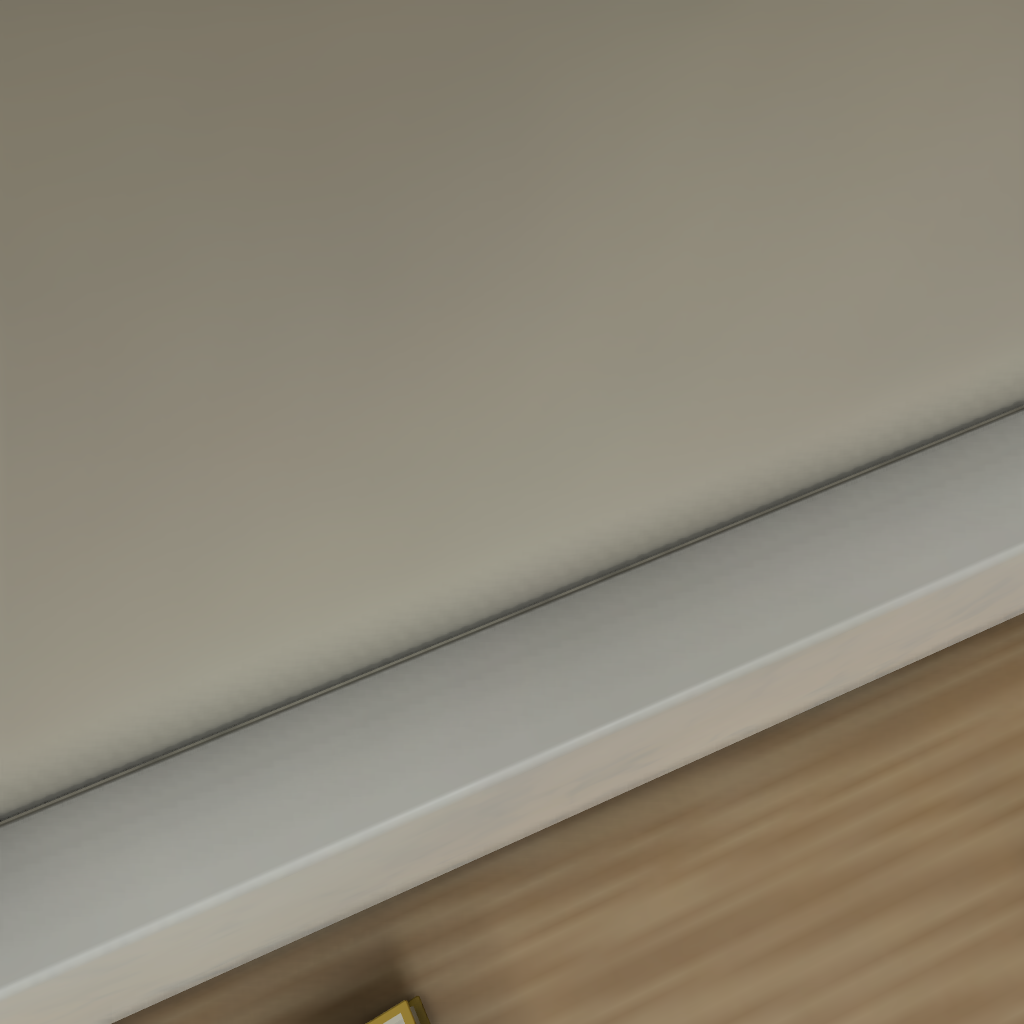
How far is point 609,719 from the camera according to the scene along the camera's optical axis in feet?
0.880

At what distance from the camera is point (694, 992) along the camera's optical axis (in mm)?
368

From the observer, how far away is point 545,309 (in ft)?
0.536

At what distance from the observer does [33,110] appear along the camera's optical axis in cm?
9.7

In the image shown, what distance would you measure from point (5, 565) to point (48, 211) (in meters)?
0.087

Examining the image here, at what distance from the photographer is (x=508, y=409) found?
0.615 feet

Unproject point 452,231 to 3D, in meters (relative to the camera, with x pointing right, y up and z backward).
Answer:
(-0.010, 0.049, -0.137)

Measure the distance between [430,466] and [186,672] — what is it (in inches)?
4.11

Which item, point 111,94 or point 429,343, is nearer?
point 111,94

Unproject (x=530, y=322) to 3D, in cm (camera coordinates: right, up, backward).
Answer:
(0.4, 4.0, -16.5)

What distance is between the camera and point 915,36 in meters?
0.142

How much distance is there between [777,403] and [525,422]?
0.090 m

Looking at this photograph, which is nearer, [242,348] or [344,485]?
[242,348]

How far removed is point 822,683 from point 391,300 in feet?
0.984

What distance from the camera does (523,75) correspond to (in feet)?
0.388

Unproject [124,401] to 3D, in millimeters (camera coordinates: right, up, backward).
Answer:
(-69, 20, -140)

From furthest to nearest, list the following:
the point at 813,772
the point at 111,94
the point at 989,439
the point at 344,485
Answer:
the point at 813,772
the point at 989,439
the point at 344,485
the point at 111,94

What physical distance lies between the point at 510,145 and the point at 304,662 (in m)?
0.185

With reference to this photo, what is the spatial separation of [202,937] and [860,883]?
11.94 inches

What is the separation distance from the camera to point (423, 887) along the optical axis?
39.6 centimetres

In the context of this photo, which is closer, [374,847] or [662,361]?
[662,361]

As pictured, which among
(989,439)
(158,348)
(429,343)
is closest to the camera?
(158,348)

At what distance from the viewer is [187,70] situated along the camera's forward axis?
0.100 metres
